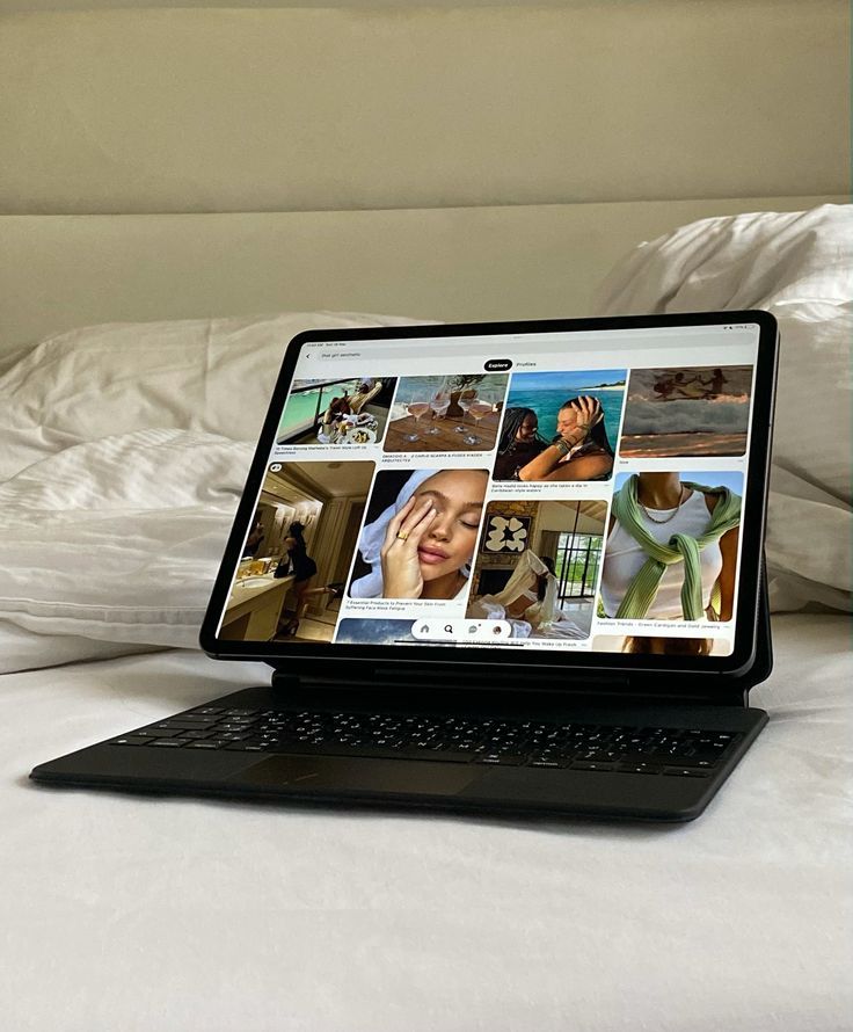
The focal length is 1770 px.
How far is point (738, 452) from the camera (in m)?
0.820
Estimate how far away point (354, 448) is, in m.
0.898
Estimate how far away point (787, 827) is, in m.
0.644
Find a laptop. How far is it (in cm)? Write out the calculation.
Position in the image: (489, 578)
Edges: (37, 780), (767, 438)
Size in pixels = √((767 - 37)² + (780 - 438)²) = 806 px
True size ≈ 37.7 cm
Depth = focal length · true size / size in pixels = 1770 · 37.7 / 806 = 82.8 cm
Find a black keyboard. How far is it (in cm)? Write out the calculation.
Position in the image: (445, 739)
Edges: (116, 739), (728, 748)
Size in pixels = √((728 - 116)² + (748 - 739)²) = 612 px
True size ≈ 25.7 cm
Depth = focal length · true size / size in pixels = 1770 · 25.7 / 612 = 74.3 cm
